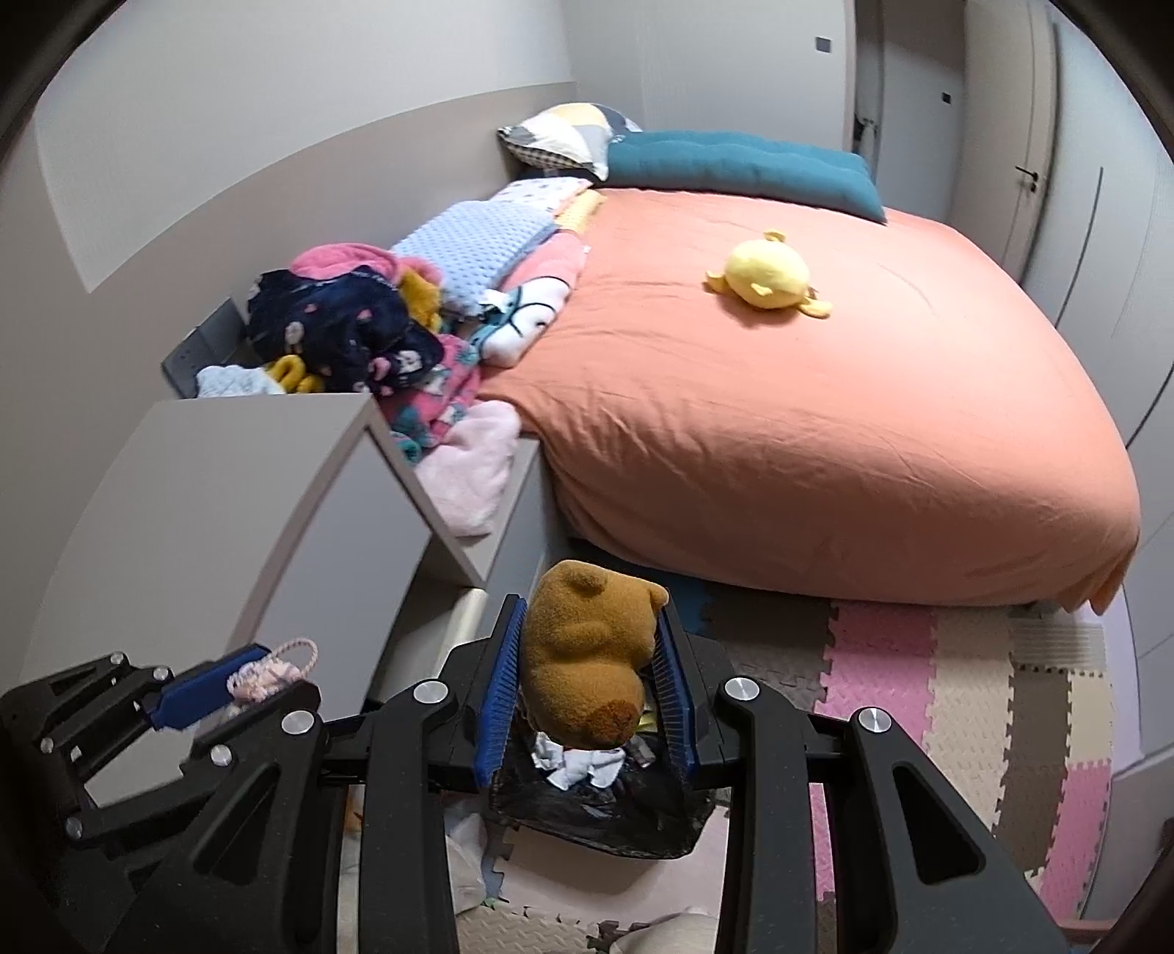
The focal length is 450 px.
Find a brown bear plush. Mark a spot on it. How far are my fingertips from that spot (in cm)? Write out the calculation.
Where the fingertips would meet: pixel (591, 618), depth: about 12.9 cm
Brown bear plush: pixel (591, 661), depth: about 9.3 cm
Forward = object depth - fingertip depth = 9.3 - 12.9 = -3.6 cm
Right of the fingertips: about 0.0 cm
Down from the fingertips: about 0.0 cm
Straight-line distance = sqrt(forward^2 + right^2 + down^2) = sqrt((-3.6)^2 + 0.0^2 + 0.0^2) = 3.6 cm
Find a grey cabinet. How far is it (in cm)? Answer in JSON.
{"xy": [221, 514], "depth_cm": 26.7}
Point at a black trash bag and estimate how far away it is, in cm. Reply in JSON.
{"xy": [610, 808], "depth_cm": 67.6}
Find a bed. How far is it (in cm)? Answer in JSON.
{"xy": [808, 404], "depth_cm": 66.4}
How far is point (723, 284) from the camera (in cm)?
87.6
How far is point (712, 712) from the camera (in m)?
0.076
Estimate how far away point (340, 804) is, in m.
0.060
